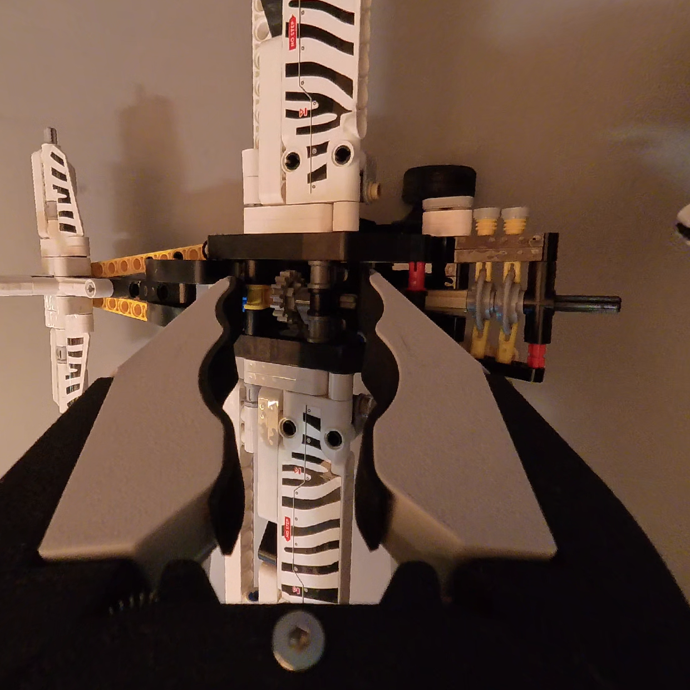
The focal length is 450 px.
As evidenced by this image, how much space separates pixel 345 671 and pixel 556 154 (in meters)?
0.216

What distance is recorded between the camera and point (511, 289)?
5.46 inches

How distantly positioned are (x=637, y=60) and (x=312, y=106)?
0.156m

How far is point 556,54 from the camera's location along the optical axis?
0.646 feet

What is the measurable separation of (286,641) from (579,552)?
0.140 feet

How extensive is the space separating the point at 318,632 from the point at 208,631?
1.3 centimetres

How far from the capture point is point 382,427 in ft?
0.275

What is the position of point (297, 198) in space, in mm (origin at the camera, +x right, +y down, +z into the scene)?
(-14, -43, 129)

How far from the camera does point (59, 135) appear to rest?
0.226m

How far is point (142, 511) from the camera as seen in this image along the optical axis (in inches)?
2.60

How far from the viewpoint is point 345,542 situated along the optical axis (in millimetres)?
148

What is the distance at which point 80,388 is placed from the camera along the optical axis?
18.7cm

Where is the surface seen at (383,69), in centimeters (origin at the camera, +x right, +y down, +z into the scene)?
(1.6, -12.6, 20.5)

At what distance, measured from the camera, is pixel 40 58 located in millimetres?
219

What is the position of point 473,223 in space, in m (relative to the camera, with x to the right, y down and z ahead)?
(0.041, -0.040, 0.152)

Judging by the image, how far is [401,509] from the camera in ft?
0.233
